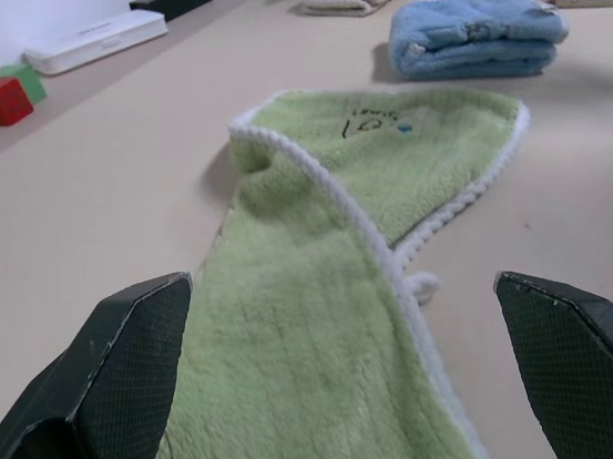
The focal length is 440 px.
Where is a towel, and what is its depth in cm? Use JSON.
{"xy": [316, 405], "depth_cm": 16.6}
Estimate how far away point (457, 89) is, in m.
0.361
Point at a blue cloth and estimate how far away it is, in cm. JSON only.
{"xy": [447, 37], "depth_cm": 38.7}
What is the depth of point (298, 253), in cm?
23.0
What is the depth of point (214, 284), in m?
0.224
